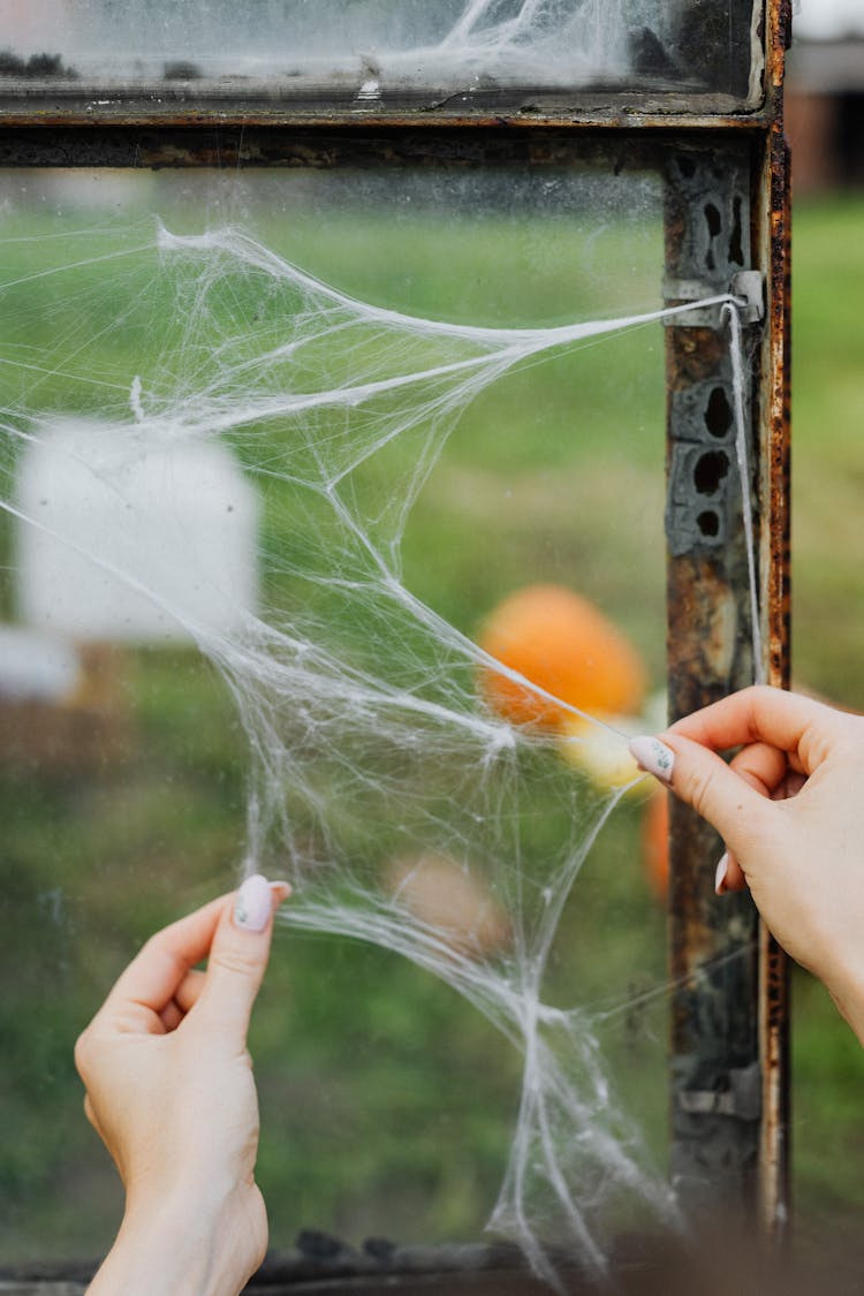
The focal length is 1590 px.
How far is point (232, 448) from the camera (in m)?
2.155
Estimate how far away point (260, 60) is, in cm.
208.2
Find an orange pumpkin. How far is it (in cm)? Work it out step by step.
Pixel: (559, 659)
Edge pixels: (480, 631), (644, 688)
Size in pixels = √((644 − 480)² + (688 − 631)²) = 174 px
True size ≈ 24.0 cm
Distance from the camera = focal length × true size ÷ size in pixels = 1590 × 24.0 ÷ 174 = 219.3 cm
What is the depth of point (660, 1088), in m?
2.260
